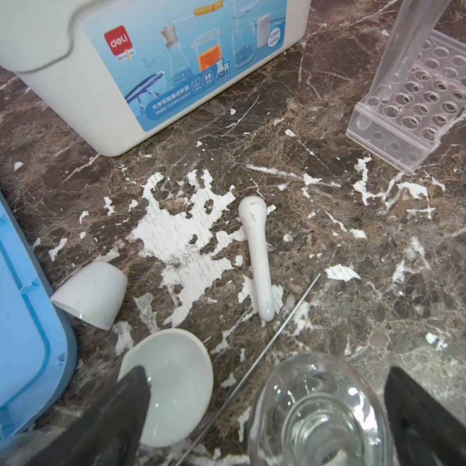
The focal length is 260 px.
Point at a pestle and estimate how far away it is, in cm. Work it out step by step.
Position in the image: (260, 258)
Endpoints: (250, 196), (268, 321)
Apparent span = √((268 - 250)² + (321 - 196)²) = 126 px
Actual span ≈ 9.6 cm
Distance from the camera = focal length × actual span / apparent span = 260 × 9.6 / 126 = 19.8 cm
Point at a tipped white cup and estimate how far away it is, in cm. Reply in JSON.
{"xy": [90, 292], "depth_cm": 18.3}
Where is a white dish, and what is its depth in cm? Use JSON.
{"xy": [178, 387], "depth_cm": 18.0}
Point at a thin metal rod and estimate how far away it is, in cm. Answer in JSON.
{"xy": [264, 351], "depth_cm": 19.8}
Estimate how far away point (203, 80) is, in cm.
25.9
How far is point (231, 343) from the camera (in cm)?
20.4
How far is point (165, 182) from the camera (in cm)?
25.8
